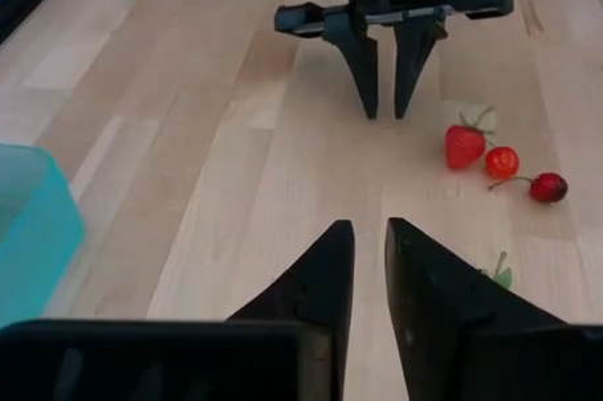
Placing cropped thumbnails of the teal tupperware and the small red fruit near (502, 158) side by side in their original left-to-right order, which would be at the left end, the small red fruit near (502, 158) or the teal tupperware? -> The teal tupperware.
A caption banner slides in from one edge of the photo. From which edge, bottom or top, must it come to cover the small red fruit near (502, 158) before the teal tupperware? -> Top.
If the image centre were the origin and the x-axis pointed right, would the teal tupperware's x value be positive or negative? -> Negative.
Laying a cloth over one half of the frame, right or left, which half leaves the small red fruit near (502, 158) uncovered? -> Left.
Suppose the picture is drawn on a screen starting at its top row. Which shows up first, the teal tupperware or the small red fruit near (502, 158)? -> The small red fruit.
